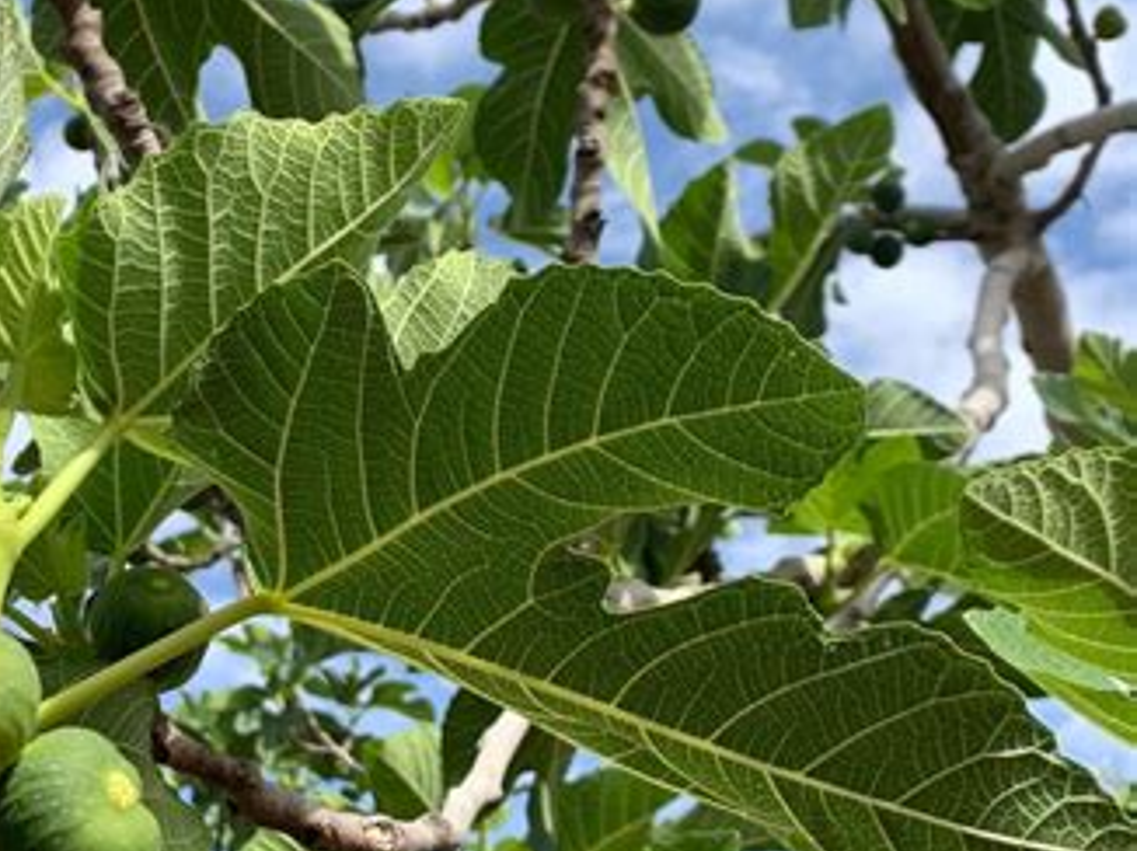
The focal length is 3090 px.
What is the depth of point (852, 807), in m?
0.683
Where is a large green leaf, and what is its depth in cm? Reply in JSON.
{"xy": [497, 430], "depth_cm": 68.8}
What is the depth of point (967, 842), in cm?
67.3
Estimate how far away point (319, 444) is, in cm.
70.5
